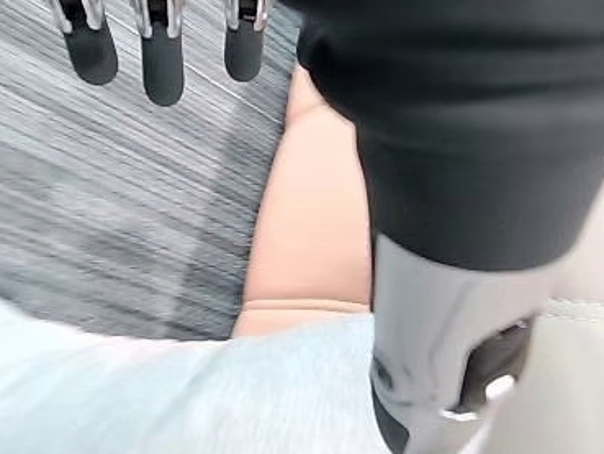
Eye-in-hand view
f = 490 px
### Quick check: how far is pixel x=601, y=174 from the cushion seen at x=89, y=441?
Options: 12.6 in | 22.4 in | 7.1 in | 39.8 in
7.1 in

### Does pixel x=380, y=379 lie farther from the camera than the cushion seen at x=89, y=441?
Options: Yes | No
No

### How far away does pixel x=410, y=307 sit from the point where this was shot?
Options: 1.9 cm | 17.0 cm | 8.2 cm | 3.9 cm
8.2 cm

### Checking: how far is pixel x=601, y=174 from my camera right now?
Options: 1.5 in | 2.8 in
2.8 in

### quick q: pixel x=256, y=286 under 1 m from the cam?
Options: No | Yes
Yes

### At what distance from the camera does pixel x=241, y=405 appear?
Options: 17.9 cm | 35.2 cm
17.9 cm

